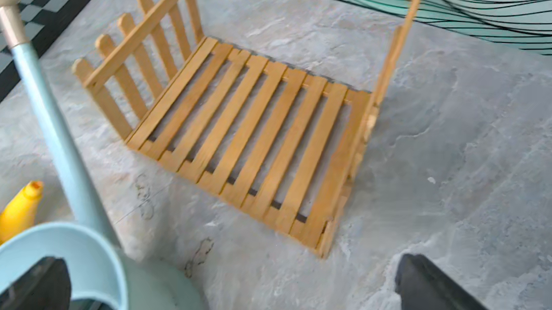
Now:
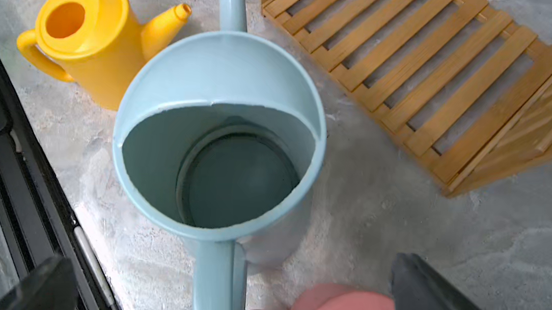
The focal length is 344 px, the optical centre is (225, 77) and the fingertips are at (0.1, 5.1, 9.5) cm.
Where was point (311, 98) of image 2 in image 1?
[116, 277]
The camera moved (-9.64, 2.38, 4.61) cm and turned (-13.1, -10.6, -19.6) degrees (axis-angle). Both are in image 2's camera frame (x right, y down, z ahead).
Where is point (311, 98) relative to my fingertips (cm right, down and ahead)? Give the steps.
Same point in image 1: (116, 277)
Lens distortion: small
Without the rotation = (116, 277) rotated by (13.1, 10.6, 19.6) degrees = (148, 146)
Disparity in x = 148 - 311 = -163 px
Pixels from centre = 148 - 225 = -77 px
Depth = (focal length · move right - pixels from centre · move ahead) / disparity = (344 · (-9.64) - (-77) · 4.61) / (-163) = (-3316.16 - (-354.97)) / (-163) = -2961.19 / (-163) = 18.2 cm
Right of the camera = (x - centre x) · depth / focal length = (311 - 225) · 18.2 / 344 = 4.5 cm
Down from the camera = (y - centre y) · depth / focal length = (98 - 77) · 18.2 / 344 = 1.1 cm
From the fingertips = (right, down, depth) - fingertips = (4.5, 1.1, 18.2) - (0.1, 5.1, 9.5) = (4.4, -4.0, 8.7) cm
Would closing now pinch that exact spot? no
